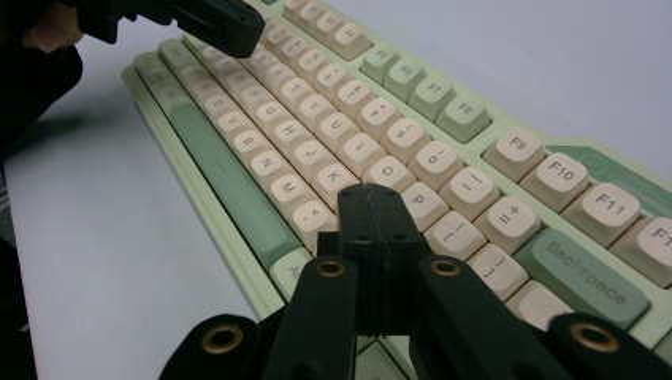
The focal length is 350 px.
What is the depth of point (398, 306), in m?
0.08
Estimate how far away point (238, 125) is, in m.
0.18
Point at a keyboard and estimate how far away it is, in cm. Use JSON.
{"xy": [297, 122], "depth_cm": 17.5}
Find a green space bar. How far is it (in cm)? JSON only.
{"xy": [262, 225], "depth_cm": 14.7}
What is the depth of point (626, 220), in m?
0.12
